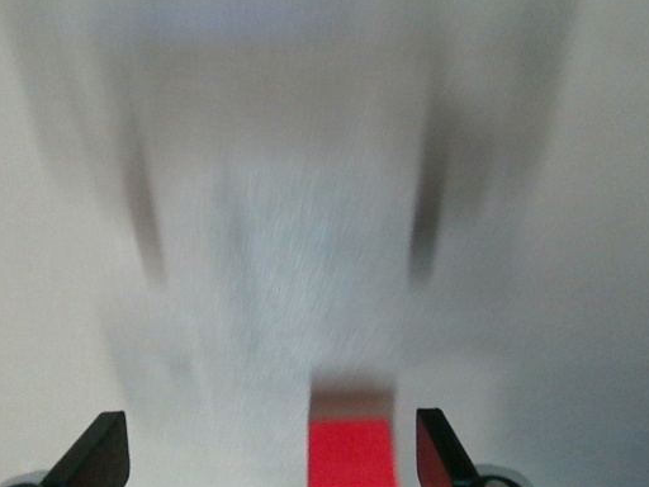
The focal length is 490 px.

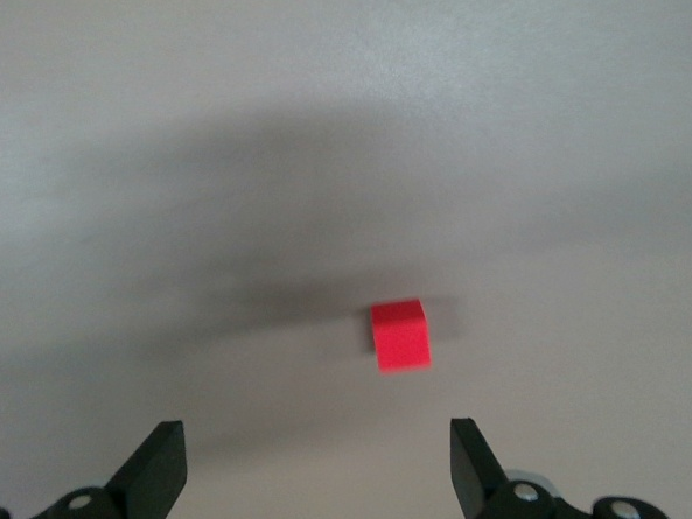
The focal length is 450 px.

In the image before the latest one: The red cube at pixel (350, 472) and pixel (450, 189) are 119 mm apart.
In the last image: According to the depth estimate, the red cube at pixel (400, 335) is 298 mm from the camera.
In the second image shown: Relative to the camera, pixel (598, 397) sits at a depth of 345 mm.
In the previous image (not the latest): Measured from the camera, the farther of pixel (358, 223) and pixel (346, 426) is pixel (346, 426).
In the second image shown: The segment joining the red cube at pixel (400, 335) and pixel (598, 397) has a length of 175 mm.
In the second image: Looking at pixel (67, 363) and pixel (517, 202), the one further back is pixel (67, 363).
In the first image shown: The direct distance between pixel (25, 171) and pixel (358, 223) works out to 115 mm.
